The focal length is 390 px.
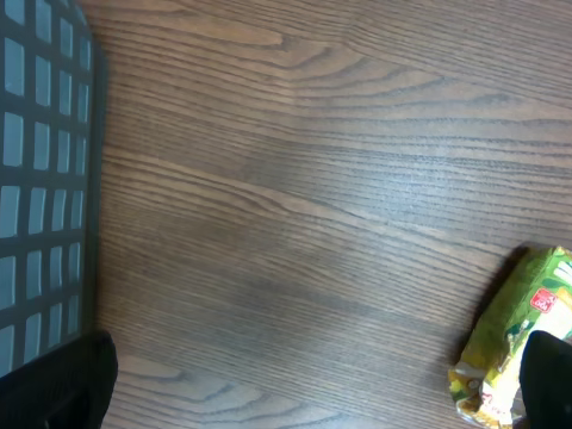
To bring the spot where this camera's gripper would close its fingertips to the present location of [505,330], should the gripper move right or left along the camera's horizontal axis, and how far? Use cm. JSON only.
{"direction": "right", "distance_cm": 14.7}

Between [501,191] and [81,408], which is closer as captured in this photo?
[81,408]

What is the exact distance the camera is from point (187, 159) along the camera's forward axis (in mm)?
319

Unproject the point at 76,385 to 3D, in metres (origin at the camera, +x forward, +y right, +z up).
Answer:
(0.078, -0.041, -0.033)

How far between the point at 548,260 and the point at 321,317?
174 millimetres

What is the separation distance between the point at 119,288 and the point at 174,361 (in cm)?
7.5

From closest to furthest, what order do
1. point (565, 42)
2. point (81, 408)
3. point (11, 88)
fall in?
1. point (81, 408)
2. point (11, 88)
3. point (565, 42)

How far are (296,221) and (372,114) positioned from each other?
0.10 metres

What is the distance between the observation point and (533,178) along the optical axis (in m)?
0.29

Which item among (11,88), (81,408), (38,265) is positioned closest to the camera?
(81,408)

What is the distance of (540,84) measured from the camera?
0.29 m

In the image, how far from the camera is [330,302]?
12.24 inches

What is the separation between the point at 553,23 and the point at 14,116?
1.233ft

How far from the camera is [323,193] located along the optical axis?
12.20 inches

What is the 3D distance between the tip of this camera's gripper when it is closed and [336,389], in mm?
245

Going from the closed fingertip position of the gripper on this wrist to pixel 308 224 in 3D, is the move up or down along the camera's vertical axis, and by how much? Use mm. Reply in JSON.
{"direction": "up", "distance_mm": 26}

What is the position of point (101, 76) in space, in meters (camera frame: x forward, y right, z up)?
(0.313, -0.144, 0.108)

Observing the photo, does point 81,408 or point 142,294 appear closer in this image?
point 81,408

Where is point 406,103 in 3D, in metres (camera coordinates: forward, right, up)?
(0.303, 0.097, 0.089)

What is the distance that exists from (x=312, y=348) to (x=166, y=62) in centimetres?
26.0

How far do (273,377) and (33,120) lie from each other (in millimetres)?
244

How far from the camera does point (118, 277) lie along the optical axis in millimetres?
326

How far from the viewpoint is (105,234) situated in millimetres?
327

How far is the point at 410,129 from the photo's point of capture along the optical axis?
0.30 metres

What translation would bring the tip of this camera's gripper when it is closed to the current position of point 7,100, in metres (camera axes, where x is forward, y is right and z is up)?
(0.106, -0.144, 0.091)

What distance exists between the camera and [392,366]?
1.008 ft

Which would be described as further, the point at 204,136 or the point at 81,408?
the point at 204,136
